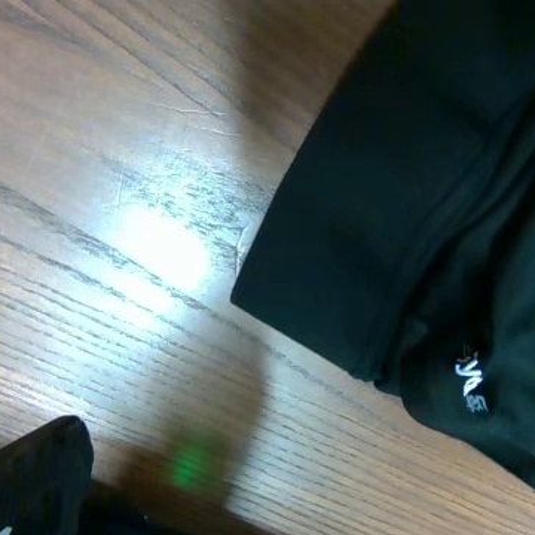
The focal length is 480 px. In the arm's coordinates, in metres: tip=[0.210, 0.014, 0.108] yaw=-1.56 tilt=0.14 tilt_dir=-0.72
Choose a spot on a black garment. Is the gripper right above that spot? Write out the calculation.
Black garment: at (529, 214)
Spot straight below the gripper: (293, 250)
Gap right in the image ≈ 0.091 m
Gap up in the image ≈ 0.020 m
Image right, in the arm's axes = (cos(yaw), sin(yaw)) = (cos(-1.56), sin(-1.56)) = (0.011, -1.000)
Image up, in the arm's axes = (-sin(yaw), cos(yaw)) = (1.000, 0.011)
Move = gap right × image right + gap up × image up = 0.091 × (0.011, -1.000) + 0.020 × (1.000, 0.011) = (0.021, -0.091) m
New position = tip + move = (0.210, 0.014) + (0.021, -0.091) = (0.231, -0.077) m
Distance to move = √(0.021² + (-0.091)²) = 0.093 m
Lined up (within 0.02 m)? 0.093 ≥ 0.02, so no
